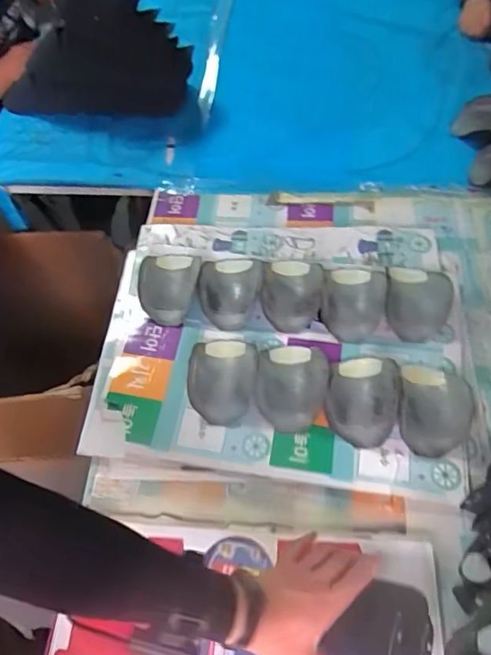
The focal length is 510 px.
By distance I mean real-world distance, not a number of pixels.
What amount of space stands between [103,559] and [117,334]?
0.45m

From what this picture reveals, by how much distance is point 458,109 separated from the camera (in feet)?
3.74

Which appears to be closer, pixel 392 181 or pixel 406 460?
pixel 406 460

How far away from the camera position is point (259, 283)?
2.822 ft

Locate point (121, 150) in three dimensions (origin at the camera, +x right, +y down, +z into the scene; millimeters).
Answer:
(-284, -399, 1155)

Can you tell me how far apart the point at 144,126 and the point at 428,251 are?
0.69m

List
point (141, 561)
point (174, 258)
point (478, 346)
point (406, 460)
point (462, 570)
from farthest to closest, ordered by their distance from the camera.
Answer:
1. point (174, 258)
2. point (478, 346)
3. point (406, 460)
4. point (462, 570)
5. point (141, 561)

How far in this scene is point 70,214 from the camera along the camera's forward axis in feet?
5.76

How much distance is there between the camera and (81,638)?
608mm

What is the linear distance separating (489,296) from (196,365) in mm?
526

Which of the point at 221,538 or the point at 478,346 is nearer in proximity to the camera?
the point at 221,538

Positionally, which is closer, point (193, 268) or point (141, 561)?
point (141, 561)

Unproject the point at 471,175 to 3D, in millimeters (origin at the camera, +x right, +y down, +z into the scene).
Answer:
(451, -303, 1048)

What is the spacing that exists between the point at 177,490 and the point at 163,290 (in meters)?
0.34

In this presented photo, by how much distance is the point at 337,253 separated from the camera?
934 millimetres

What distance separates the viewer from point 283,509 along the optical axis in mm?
697

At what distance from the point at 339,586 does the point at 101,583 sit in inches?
9.96

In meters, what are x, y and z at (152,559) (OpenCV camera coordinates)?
(-0.088, 0.218, 0.468)

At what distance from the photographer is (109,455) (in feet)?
2.43

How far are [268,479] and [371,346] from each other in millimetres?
271

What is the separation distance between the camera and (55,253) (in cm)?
124.3

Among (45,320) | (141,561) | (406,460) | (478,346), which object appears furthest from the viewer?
(45,320)

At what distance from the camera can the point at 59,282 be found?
1263mm
